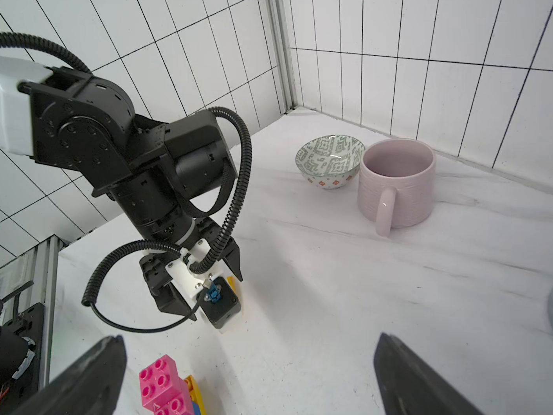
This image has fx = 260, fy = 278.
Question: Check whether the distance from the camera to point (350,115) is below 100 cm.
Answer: yes

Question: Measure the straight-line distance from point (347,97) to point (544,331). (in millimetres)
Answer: about 495 mm

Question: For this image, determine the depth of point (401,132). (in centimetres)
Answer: about 56.0 cm

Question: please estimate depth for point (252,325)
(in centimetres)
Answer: about 35.2 cm

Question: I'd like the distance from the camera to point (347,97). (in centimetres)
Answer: about 62.6 cm

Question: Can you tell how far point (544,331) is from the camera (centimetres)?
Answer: about 29.1 cm

